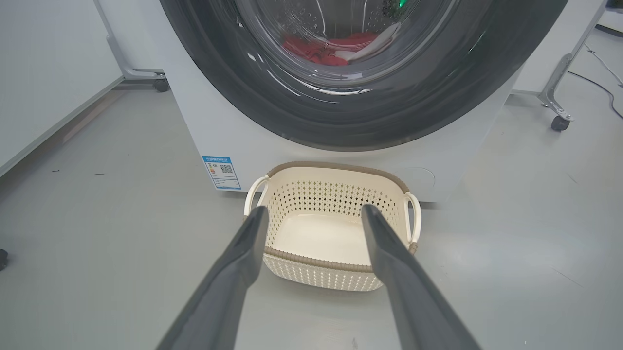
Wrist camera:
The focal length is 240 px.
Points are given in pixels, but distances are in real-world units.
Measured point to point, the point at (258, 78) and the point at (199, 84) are 0.115 m apart.
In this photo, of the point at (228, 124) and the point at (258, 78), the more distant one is the point at (228, 124).
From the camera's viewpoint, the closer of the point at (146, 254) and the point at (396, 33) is the point at (396, 33).
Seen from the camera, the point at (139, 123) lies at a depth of 0.843 m.
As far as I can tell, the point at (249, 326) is 0.397 m from the camera.
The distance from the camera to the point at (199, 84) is 0.393 m.
